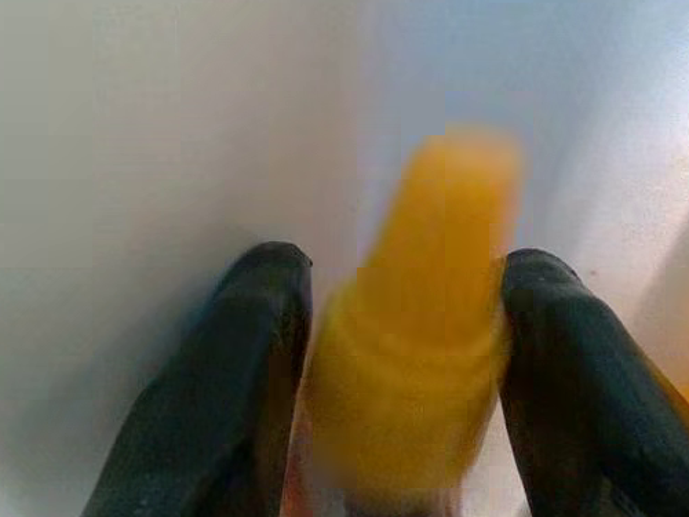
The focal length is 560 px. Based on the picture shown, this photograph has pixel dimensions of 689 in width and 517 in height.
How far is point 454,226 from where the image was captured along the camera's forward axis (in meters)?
0.073

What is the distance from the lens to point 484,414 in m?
0.077

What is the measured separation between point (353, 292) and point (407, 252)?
0.010m

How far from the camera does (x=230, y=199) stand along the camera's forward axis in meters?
0.080

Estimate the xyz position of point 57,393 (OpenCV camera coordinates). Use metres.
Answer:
(-0.034, 0.016, 0.067)

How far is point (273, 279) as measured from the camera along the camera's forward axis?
7.7 cm

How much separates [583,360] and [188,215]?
0.052 metres

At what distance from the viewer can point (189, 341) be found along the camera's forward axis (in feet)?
0.222

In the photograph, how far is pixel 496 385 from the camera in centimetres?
7.6

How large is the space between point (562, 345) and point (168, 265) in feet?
0.165

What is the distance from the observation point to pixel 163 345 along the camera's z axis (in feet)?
0.248

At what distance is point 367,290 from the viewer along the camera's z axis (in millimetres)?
78

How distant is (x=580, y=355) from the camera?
0.065m

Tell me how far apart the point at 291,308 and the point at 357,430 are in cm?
1.9

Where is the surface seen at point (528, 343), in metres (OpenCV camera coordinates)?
(0.023, 0.011, 0.072)

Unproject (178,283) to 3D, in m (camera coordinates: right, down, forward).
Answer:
(-0.022, 0.003, 0.076)
